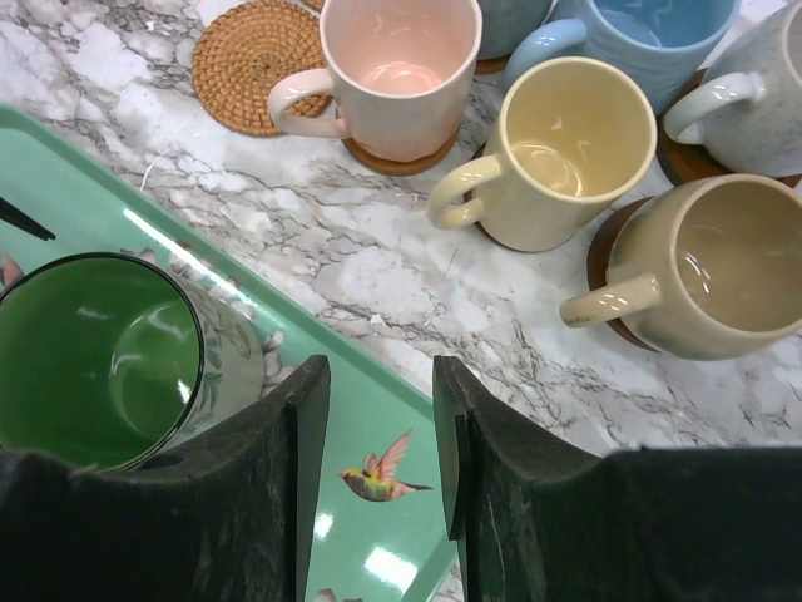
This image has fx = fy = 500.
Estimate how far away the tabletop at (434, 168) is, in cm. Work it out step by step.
Real span ~ 21.5 cm
Edge pixels: (329, 323), (494, 82)
Span in pixels = sqrt((494 - 329)**2 + (323 - 82)**2) = 292 px
Distance = focal length * real span / span in pixels = 500 * 21.5 / 292 = 36.8 cm
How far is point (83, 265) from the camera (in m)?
0.23
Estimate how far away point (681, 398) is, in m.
0.33
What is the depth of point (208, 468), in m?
0.07
